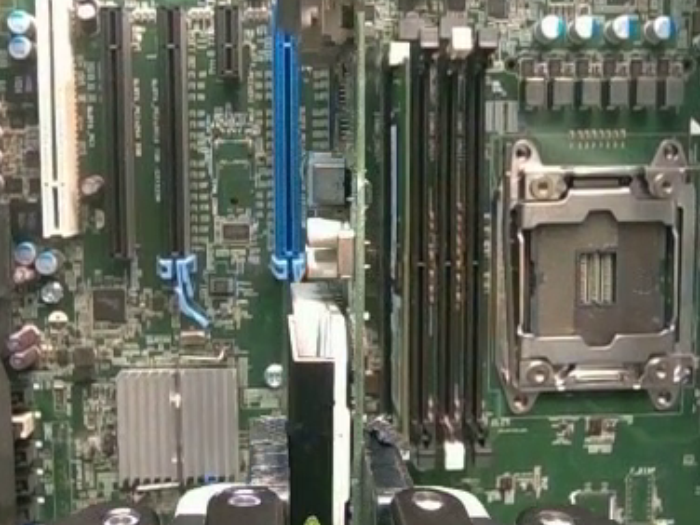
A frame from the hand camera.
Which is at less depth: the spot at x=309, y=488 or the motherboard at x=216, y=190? the spot at x=309, y=488
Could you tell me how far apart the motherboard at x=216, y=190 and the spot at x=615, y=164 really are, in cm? roughly 14.8 centimetres
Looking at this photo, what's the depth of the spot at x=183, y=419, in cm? roughly 27.1 centimetres
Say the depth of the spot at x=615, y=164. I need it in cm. roughly 28.0 centimetres
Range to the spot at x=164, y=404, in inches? roughly 10.6 inches
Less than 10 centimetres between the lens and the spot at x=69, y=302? nope
